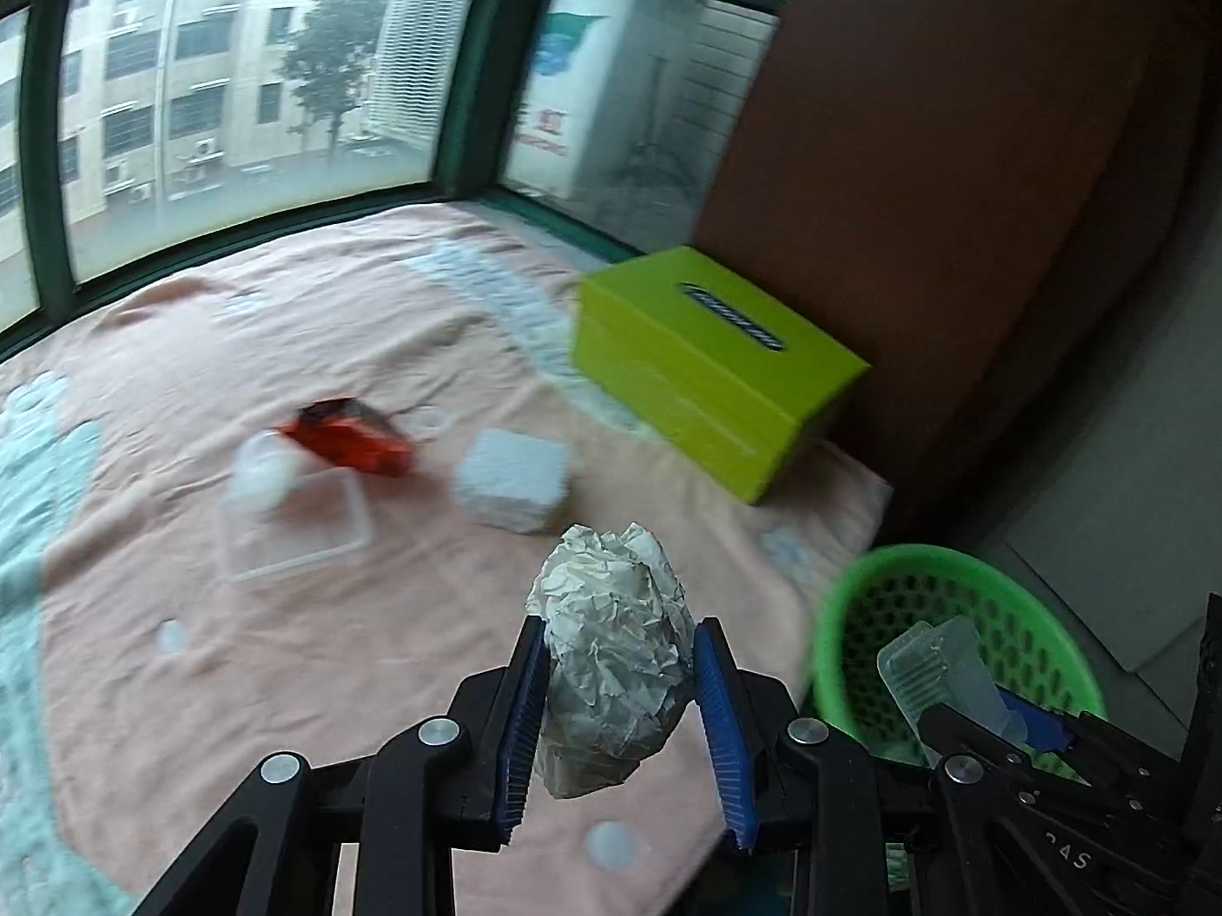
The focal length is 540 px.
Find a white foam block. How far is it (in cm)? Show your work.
Position in the image: (510, 477)
Edges: (456, 469), (566, 493)
Size in pixels = √((566 - 456)² + (493 - 469)²) = 113 px
Physical size ≈ 6.7 cm
Depth = focal length · physical size / size in pixels = 540 · 6.7 / 113 = 32.0 cm
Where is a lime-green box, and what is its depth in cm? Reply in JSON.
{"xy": [678, 337], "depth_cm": 36.2}
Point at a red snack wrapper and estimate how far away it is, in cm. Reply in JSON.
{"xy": [340, 431], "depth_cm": 27.9}
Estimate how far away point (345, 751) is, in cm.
20.5
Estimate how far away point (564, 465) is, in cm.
33.5
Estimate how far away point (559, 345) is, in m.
0.477
